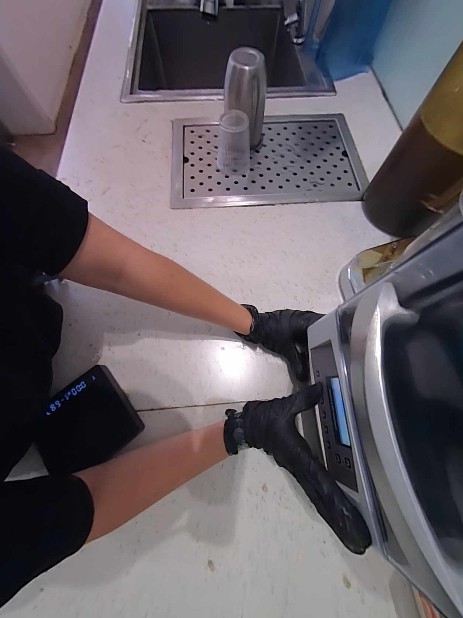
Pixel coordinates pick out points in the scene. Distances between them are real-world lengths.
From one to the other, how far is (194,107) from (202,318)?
2.054 feet

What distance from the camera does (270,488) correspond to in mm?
314

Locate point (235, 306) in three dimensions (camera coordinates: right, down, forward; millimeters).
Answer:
(6, -4, 337)

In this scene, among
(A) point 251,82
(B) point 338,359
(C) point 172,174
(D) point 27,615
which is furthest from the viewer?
(C) point 172,174

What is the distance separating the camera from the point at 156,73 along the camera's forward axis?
3.006ft

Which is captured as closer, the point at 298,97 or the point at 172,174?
the point at 172,174

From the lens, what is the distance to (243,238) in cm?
45.2

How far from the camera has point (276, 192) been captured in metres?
0.489

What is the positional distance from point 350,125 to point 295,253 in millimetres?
427

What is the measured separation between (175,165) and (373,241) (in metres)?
0.464

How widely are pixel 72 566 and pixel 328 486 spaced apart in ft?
1.115

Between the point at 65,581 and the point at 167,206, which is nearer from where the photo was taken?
the point at 65,581

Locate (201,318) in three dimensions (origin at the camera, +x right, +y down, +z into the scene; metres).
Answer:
(-0.043, 0.013, 0.317)

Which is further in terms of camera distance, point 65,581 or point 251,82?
point 251,82

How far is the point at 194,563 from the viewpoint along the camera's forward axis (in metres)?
0.284

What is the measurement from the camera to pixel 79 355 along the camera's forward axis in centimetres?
37.7

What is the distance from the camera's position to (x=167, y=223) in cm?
46.4

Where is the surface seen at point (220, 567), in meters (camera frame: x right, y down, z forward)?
(-0.014, 0.329, 0.282)

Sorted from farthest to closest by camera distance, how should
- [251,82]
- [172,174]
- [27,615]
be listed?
[172,174]
[251,82]
[27,615]

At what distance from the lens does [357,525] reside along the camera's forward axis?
0.616 feet

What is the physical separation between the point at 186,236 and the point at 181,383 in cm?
28.7

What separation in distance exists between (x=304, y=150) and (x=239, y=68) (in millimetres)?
215

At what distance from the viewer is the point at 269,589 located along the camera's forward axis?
27.7 cm
